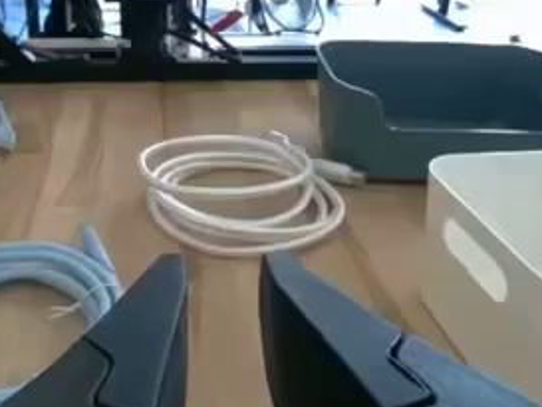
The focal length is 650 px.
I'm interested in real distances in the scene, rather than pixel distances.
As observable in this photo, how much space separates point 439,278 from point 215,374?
13.4 cm

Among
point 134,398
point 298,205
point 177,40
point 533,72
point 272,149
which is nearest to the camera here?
point 134,398

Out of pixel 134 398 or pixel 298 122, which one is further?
pixel 298 122

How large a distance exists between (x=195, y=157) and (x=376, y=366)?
0.462 meters

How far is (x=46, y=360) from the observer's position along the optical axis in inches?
12.54

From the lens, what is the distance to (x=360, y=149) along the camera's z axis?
0.533 m

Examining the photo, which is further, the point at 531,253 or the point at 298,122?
the point at 298,122

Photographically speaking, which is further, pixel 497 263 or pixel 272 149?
pixel 272 149

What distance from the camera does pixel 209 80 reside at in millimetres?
735

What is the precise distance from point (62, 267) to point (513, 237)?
0.888 feet

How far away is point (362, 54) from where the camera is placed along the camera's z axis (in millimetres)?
618

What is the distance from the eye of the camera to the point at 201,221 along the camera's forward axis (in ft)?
1.433

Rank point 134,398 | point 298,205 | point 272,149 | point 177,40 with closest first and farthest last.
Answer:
point 134,398 → point 298,205 → point 272,149 → point 177,40

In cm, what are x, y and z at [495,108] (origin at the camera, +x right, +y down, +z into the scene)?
(20.7, -9.0, 64.0)

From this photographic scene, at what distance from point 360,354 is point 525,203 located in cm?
35.7

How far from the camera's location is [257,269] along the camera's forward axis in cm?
40.9

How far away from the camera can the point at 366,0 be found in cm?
479.3

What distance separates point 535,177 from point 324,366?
0.351m

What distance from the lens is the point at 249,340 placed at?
349 millimetres

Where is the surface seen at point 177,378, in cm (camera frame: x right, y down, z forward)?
(-1.1, 2.0, 7.6)

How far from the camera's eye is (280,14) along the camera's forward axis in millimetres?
4301

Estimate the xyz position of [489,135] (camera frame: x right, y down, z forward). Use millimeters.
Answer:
(164, -52, 522)

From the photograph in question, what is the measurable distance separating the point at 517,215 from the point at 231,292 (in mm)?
176
